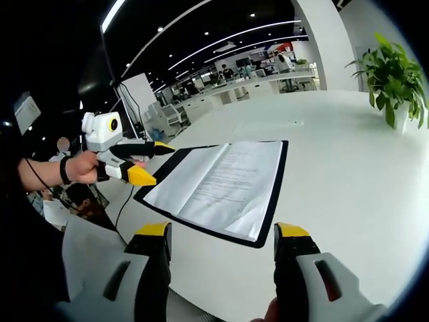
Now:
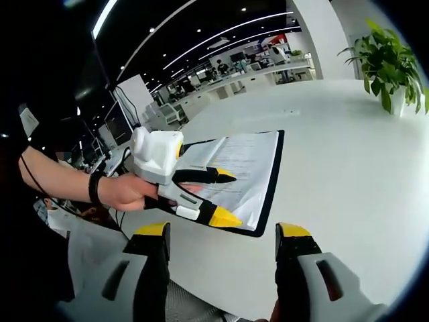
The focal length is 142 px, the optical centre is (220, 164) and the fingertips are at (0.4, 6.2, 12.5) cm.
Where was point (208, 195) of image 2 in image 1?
[209, 203]
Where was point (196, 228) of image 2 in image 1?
[197, 235]
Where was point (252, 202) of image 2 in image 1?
[254, 213]
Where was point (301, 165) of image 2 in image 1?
[304, 177]
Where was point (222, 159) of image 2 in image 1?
[225, 167]
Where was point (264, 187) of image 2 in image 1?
[266, 198]
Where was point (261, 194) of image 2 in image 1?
[263, 206]
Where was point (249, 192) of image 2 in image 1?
[251, 203]
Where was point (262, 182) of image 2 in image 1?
[264, 193]
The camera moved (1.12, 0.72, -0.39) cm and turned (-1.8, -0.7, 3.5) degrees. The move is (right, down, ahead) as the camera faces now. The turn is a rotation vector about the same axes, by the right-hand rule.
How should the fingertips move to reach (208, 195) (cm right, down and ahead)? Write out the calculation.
Same point in image 1: (209, 203)
Lens distortion: small
With the camera's turn undone = (209, 203) rotated by (1.8, 0.7, -3.5) degrees = (213, 199)
Shift in x = 213 - 208 = 5 px, too small to triangulate
Depth by eye ≈ 30.2 cm
Right of the camera ≈ -2.6 cm
Down from the camera ≈ 6.9 cm
Offset = (right, down, depth) - fingertips = (-2.6, 6.9, 30.2) - (0.4, 6.2, 12.5) = (-3.0, 0.7, 17.7) cm
Between the fingers? no
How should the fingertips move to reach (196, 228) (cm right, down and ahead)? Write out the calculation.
Same point in image 1: (197, 235)
Lens distortion: small
With the camera's turn undone = (197, 235) rotated by (1.8, 0.7, -3.5) degrees = (203, 231)
Shift in x = 203 - 196 = 7 px, too small to triangulate
Depth by eye ≈ 25.7 cm
Right of the camera ≈ -4.6 cm
Down from the camera ≈ 12.7 cm
Offset = (right, down, depth) - fingertips = (-4.6, 12.7, 25.7) - (0.4, 6.2, 12.5) = (-5.0, 6.5, 13.2) cm
Between the fingers? no
